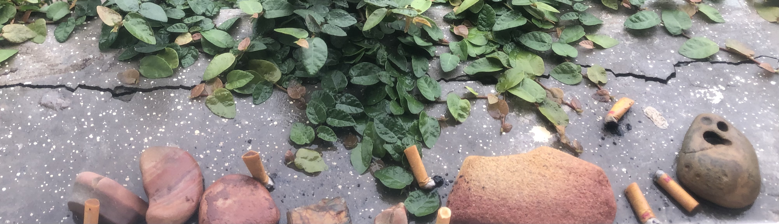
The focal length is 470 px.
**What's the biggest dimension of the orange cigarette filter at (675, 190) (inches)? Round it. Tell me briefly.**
I'd guess 1 inch.

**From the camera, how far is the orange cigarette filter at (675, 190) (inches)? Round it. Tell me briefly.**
Close to 10 inches.

